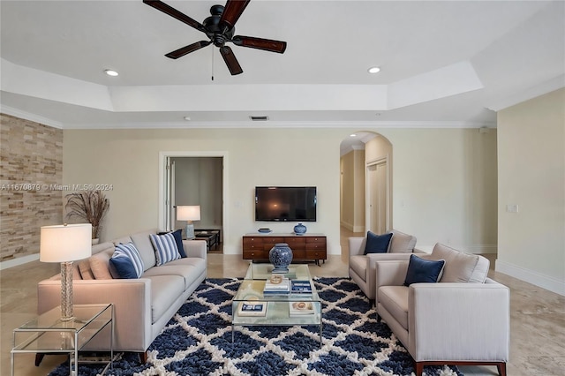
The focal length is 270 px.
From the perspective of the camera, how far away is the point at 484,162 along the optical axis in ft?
18.2

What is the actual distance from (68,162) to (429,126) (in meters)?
7.49

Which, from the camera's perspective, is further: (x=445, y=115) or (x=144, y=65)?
(x=445, y=115)

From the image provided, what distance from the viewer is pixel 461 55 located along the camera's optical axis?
344 centimetres

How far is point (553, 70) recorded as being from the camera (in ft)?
10.9

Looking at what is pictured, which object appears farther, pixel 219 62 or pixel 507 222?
pixel 507 222

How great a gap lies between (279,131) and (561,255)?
15.3ft

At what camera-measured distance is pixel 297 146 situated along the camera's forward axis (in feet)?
18.1

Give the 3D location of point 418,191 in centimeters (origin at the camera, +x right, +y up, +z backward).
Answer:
(279, -6, -556)

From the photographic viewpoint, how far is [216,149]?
18.1 ft

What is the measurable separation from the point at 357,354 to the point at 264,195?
361 centimetres

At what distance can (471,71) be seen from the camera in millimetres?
3752

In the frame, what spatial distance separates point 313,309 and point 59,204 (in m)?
5.82

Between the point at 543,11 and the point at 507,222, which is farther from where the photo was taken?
the point at 507,222

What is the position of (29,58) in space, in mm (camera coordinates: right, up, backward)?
(-3336, 1706, -3559)

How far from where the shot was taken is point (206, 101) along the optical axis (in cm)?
461

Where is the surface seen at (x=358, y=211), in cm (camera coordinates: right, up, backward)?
(247, -76, -873)

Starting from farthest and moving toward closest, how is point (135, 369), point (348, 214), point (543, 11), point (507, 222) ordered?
1. point (348, 214)
2. point (507, 222)
3. point (543, 11)
4. point (135, 369)

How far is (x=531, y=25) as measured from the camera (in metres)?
2.76

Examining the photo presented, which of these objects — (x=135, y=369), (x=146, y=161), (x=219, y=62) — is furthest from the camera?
(x=146, y=161)

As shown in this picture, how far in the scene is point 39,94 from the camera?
408cm

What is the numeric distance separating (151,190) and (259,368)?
4546mm

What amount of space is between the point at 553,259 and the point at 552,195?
2.79 feet
